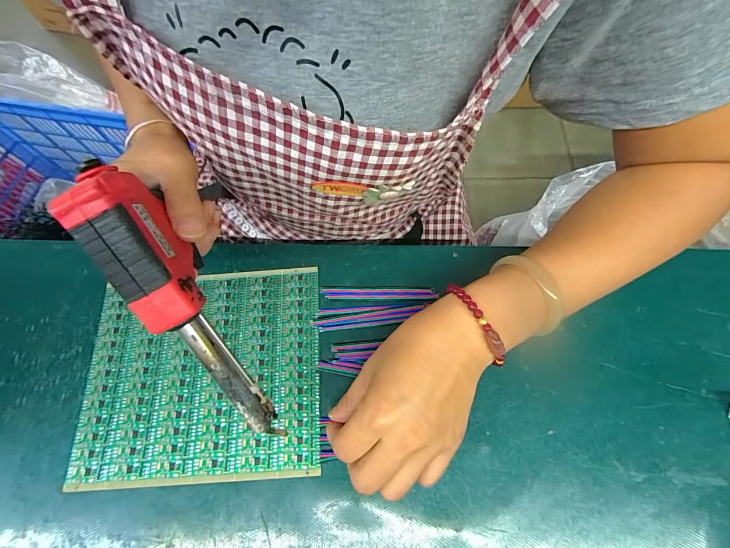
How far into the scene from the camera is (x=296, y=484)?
0.240 meters

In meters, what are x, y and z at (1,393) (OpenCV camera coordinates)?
(-0.304, 0.099, 0.272)

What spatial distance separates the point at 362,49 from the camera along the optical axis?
16.8 centimetres

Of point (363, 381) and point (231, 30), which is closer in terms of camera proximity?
point (231, 30)

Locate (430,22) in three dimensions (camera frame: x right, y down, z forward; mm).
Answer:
(32, -124, 160)

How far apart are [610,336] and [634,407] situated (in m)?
0.054

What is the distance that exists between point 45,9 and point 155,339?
206.2 cm

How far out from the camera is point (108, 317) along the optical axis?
29.0 centimetres

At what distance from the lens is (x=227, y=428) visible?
10.05 inches

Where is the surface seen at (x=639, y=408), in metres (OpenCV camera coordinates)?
(0.209, 0.102, 0.248)

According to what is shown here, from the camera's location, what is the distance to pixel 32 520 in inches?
9.40

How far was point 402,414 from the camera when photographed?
187mm

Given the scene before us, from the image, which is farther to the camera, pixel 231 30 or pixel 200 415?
pixel 200 415

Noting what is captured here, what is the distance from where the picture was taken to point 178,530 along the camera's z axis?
23.3 centimetres

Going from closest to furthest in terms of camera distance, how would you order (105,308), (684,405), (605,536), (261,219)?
(605,536) → (684,405) → (105,308) → (261,219)

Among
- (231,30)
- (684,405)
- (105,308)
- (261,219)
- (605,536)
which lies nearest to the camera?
(231,30)

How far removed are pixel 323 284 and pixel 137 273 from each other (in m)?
0.151

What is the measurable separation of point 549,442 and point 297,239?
0.313 meters

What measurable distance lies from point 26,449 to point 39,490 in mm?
34

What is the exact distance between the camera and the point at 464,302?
21.5cm

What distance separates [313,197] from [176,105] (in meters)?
0.107

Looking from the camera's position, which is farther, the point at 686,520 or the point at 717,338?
the point at 717,338

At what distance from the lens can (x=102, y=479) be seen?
0.808 feet
